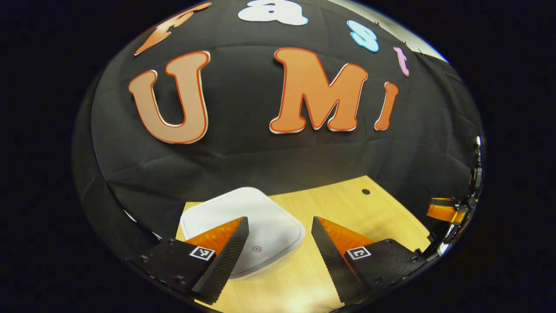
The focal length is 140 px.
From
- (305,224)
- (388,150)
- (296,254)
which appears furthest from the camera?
(388,150)

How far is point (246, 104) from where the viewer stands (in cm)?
34.1

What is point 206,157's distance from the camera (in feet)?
1.410

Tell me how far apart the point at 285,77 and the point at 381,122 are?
0.511m

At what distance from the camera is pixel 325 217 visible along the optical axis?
55.1cm

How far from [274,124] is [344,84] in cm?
28.4

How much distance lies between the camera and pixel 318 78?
0.331 metres

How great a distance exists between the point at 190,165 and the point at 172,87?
1.033 ft

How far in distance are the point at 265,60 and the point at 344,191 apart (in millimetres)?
767

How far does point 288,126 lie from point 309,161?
0.209m

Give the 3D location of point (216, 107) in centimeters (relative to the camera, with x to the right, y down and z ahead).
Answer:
(-16.3, -16.1, 32.2)

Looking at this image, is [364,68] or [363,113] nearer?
[364,68]

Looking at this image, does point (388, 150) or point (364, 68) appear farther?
point (388, 150)

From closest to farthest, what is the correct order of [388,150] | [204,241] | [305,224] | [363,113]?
1. [204,241]
2. [363,113]
3. [305,224]
4. [388,150]

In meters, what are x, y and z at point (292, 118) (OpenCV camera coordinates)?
(0.045, -0.143, 0.402)

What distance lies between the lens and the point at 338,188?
0.726 metres

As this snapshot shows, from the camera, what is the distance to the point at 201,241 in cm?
8.7

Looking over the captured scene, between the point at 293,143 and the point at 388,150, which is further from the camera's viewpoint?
the point at 388,150

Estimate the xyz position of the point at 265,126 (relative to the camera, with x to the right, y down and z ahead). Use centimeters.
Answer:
(-3.5, -11.5, 40.3)

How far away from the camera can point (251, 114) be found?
367 mm

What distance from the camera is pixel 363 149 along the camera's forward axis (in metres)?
0.598

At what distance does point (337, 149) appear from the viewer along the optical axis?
1.806 ft

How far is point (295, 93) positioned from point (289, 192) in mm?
507
